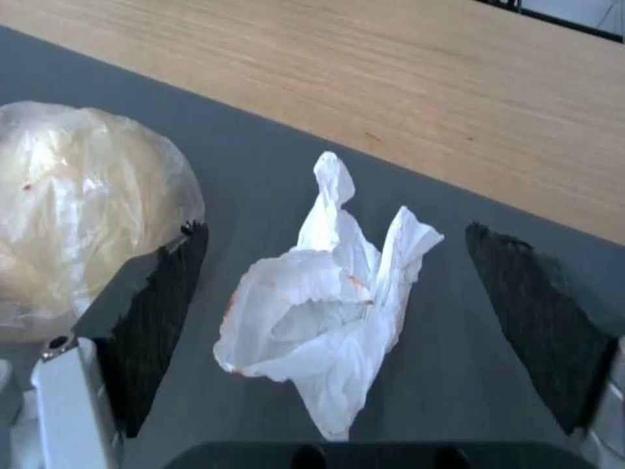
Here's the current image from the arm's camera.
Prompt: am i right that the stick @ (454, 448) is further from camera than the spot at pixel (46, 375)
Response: I can't find the stick in this picture.

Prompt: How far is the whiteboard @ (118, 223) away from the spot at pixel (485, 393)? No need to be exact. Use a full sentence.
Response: There isn't a whiteboard in this view.

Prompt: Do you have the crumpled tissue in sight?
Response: yes

